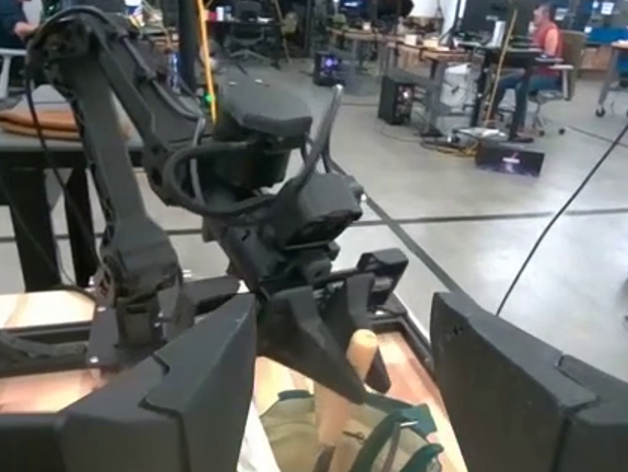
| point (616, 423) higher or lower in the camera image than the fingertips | lower |
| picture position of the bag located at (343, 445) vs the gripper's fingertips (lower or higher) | lower |
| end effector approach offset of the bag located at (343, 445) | 22.0 centimeters |
